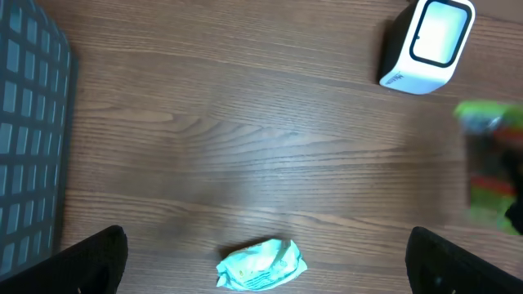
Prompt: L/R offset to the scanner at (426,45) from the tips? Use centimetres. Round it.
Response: Right by 23 cm

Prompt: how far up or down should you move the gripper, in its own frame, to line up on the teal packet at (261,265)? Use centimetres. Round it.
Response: Down by 22 cm

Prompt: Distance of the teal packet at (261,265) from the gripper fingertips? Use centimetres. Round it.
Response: 28 cm

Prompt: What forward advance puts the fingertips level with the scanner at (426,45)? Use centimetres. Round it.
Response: 33 cm

